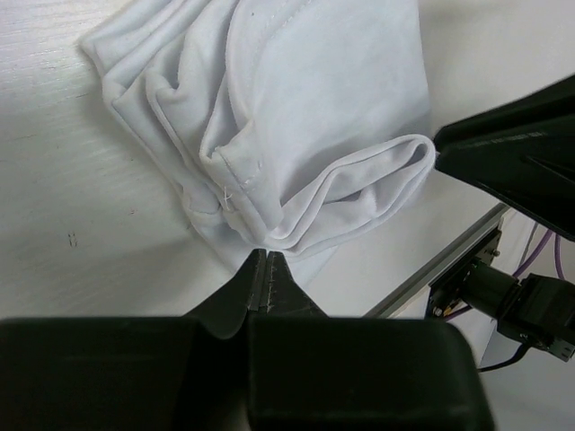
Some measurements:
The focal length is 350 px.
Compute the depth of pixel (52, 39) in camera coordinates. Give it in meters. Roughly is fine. I'd estimate 0.11 meters.
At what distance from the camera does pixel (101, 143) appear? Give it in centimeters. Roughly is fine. Pixel (101, 143) sits about 13 centimeters away.
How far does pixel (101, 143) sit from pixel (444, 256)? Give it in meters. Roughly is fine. I get 0.40 meters.
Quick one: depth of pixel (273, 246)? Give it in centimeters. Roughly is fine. 18 centimeters, roughly.
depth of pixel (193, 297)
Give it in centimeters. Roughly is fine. I'd estimate 19 centimeters.
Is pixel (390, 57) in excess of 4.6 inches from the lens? Yep
